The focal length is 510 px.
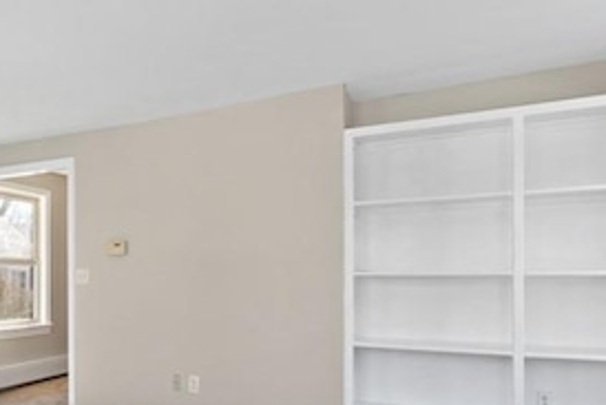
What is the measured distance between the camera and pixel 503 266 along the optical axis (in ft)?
10.8

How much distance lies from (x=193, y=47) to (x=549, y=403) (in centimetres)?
294

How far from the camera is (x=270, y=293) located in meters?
3.43

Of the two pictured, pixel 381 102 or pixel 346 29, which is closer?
pixel 346 29

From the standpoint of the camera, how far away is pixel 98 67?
9.85ft

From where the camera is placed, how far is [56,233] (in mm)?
5687

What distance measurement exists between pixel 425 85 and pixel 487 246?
1.11 meters

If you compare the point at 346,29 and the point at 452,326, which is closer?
the point at 346,29

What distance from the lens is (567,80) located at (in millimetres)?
3382

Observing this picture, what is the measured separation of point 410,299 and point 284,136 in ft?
4.55

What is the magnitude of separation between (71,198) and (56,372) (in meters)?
2.62

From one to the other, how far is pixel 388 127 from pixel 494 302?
1.27 metres

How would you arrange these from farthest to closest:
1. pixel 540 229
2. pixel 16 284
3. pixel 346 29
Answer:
pixel 16 284
pixel 540 229
pixel 346 29

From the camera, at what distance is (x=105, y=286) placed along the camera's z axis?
3901mm

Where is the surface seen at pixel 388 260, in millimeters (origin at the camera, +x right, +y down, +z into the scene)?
(540, 419, 3512)

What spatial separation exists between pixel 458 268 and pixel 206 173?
1.84 meters

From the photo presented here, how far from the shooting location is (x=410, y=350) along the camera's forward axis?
3.26 metres

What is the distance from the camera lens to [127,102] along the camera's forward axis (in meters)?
3.59

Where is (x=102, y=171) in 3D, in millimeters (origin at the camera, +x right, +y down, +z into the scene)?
(-1658, -230, 4027)

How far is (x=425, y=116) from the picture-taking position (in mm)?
3589

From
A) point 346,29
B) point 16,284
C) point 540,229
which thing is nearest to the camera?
point 346,29

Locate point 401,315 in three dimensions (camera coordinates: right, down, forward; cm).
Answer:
(63, 78, 345)

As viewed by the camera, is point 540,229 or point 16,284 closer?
point 540,229
